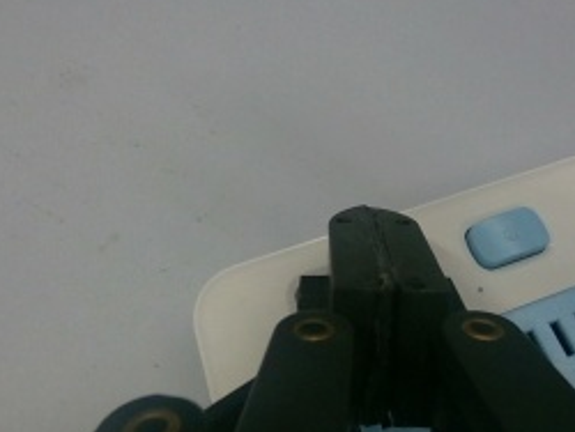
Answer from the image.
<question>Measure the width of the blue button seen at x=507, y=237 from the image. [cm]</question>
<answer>1.2</answer>
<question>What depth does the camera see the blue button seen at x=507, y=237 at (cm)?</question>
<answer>11.5</answer>
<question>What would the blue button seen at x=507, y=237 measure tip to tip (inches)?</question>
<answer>0.7</answer>
